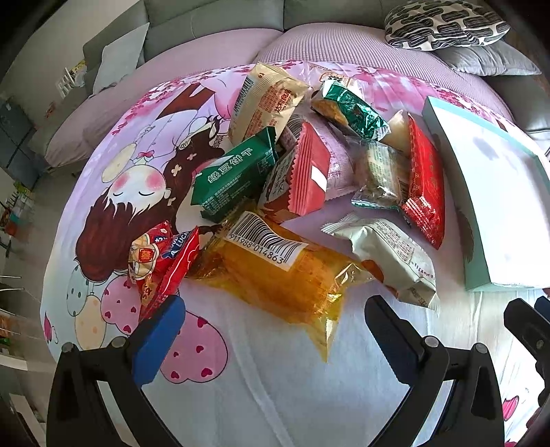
**Question:** Tell which is farther away: the pale packet @ (395, 258) or the green packet @ (233, 179).
Options: the green packet | the pale packet
**Answer:** the green packet

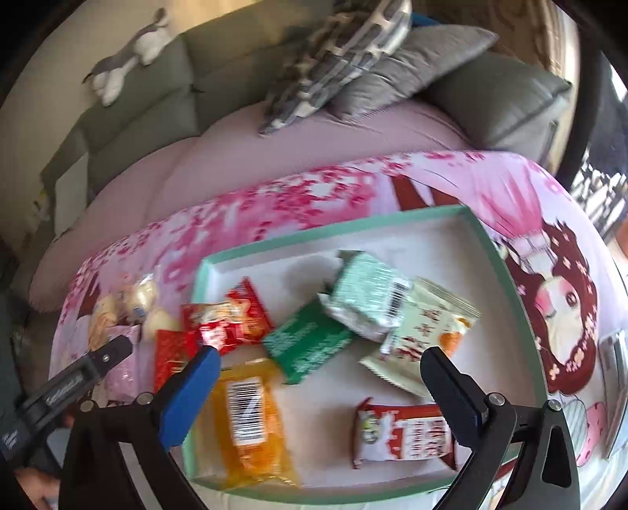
**Question:** Tell which is farther away: the mint-rimmed white tray @ (333, 227) or the pale green packet @ (365, 298).
Options: the mint-rimmed white tray | the pale green packet
**Answer:** the mint-rimmed white tray

